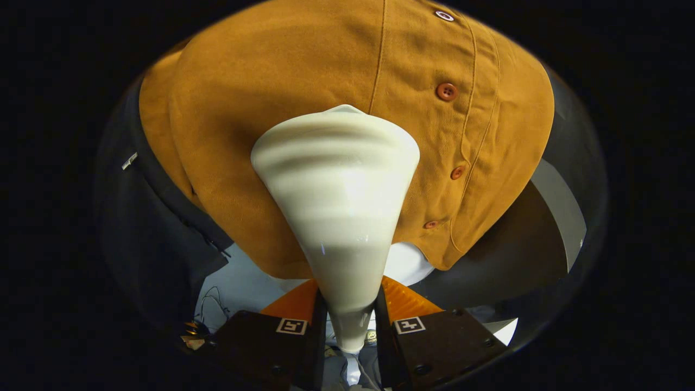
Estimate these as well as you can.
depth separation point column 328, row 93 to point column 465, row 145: 4.1 cm
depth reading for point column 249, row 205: 12.0 cm
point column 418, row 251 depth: 23.8 cm
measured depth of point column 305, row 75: 7.6 cm
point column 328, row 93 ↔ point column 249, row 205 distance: 10.7 cm
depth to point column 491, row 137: 12.4 cm
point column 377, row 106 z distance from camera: 9.9 cm
